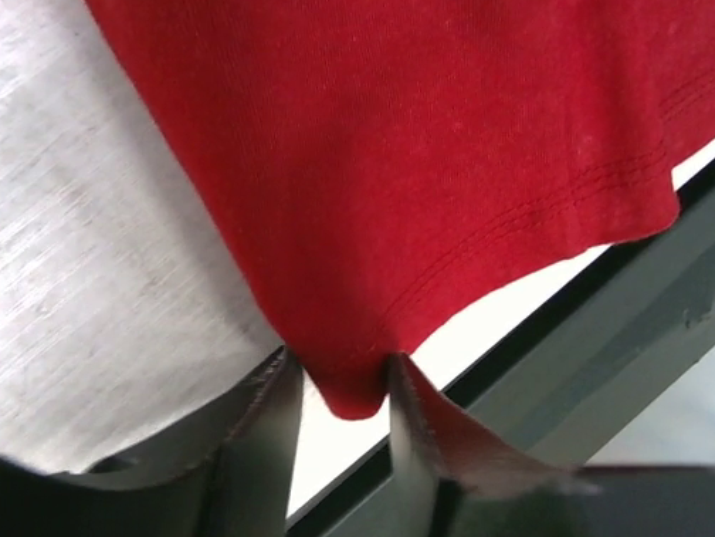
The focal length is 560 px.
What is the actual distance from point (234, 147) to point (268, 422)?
5.2 centimetres

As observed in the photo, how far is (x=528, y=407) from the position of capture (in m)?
0.24

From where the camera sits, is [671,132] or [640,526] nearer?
[640,526]

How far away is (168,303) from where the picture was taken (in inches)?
4.84

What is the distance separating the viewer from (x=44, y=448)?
12.5 cm

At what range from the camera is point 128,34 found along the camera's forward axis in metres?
0.09

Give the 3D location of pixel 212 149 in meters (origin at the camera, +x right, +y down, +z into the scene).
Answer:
(-0.027, -0.022, 0.106)

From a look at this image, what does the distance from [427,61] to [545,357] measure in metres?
0.14

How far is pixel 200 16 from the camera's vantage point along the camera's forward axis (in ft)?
0.31

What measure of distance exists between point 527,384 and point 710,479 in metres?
0.20

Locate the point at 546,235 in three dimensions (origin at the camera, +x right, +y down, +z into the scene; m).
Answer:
(0.053, -0.009, 0.157)

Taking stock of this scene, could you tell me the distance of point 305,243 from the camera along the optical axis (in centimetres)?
12.5

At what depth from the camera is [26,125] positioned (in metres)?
0.09

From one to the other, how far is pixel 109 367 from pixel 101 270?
2.5 centimetres

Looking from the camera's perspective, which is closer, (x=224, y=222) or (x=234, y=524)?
(x=234, y=524)

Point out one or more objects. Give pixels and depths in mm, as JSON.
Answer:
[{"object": "red t-shirt", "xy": [407, 137], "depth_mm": 127}, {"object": "dark rail", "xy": [649, 320], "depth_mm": 255}]

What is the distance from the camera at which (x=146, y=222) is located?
111mm

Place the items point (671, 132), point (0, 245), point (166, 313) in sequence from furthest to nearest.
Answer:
point (671, 132) > point (166, 313) > point (0, 245)
